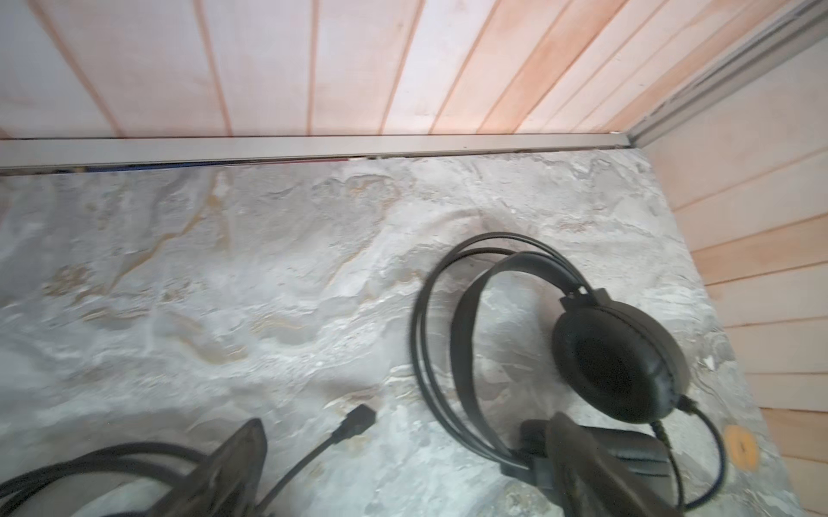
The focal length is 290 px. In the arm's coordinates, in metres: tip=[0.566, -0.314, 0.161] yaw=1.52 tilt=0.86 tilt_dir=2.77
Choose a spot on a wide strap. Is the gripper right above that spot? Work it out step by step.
Wide strap: pixel (533, 263)
Where the gripper would land: (338, 401)
Error right in the image ~ 0.168 m
Error up in the image ~ 0.109 m
Image right, in the arm's axes = (cos(yaw), sin(yaw)) = (cos(1.52), sin(1.52)) = (0.051, 0.999)
Image up, in the arm's axes = (-sin(yaw), cos(yaw)) = (-0.999, 0.051)
Move = error right * image right + error up * image up = 0.168 * (0.051, 0.999) + 0.109 * (-0.999, 0.051) = (-0.100, 0.173) m
New position = tip + move = (0.566, -0.314) + (-0.100, 0.173) = (0.466, -0.141) m
Distance to move = sqrt((-0.100)**2 + 0.173**2) = 0.200 m
Lined up (within 0.02 m)? 0.200 >= 0.02, so no
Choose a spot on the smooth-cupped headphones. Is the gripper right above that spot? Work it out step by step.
Smooth-cupped headphones: pixel (619, 358)
Where the gripper would land: (338, 401)
Error right in the image ~ 0.213 m
Error up in the image ~ 0.028 m
Image right, in the arm's axes = (cos(yaw), sin(yaw)) = (cos(1.52), sin(1.52)) = (0.051, 0.999)
Image up, in the arm's axes = (-sin(yaw), cos(yaw)) = (-0.999, 0.051)
Move = error right * image right + error up * image up = 0.213 * (0.051, 0.999) + 0.028 * (-0.999, 0.051) = (-0.017, 0.214) m
New position = tip + move = (0.566, -0.314) + (-0.017, 0.214) = (0.549, -0.100) m
Distance to move = sqrt((-0.017)**2 + 0.214**2) = 0.215 m
Lined up (within 0.02 m)? 0.215 >= 0.02, so no
